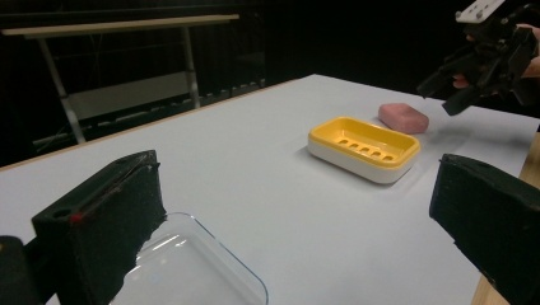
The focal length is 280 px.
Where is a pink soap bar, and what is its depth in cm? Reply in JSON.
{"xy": [401, 117], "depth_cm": 44.7}
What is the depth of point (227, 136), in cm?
45.7
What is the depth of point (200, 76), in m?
2.453
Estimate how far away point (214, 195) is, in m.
0.323
